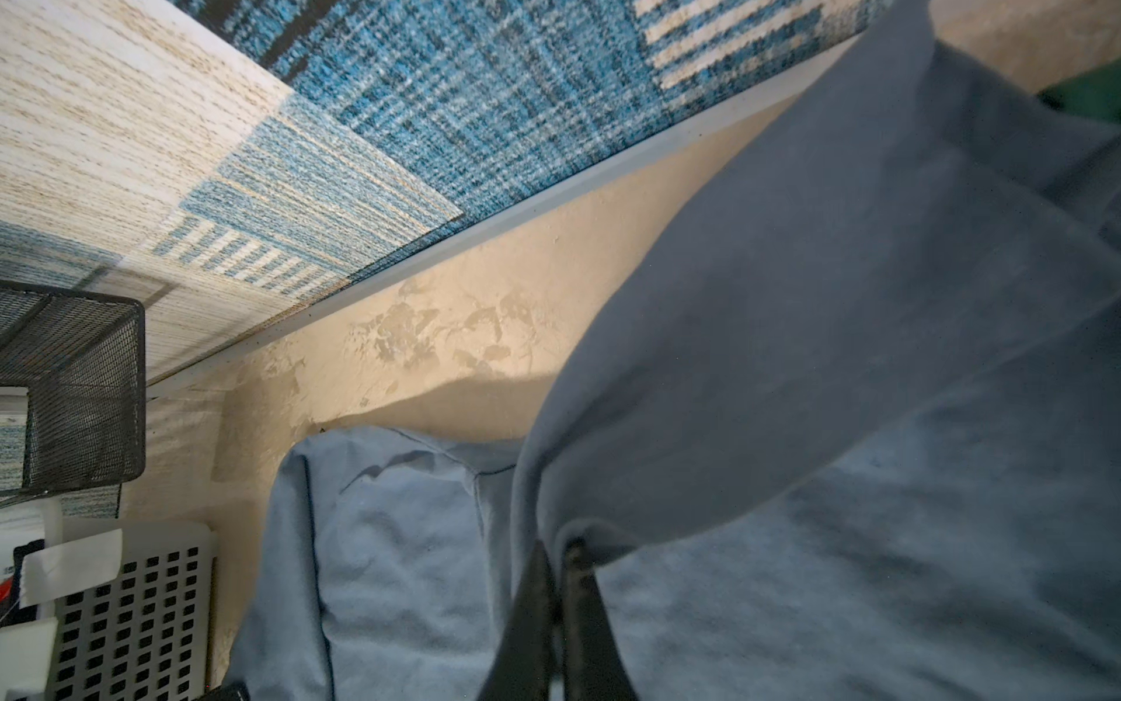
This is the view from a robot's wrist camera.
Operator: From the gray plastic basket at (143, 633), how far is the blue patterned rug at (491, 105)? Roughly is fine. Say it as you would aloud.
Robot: forty-one centimetres
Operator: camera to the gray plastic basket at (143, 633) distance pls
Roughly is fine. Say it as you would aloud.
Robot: twenty-eight centimetres
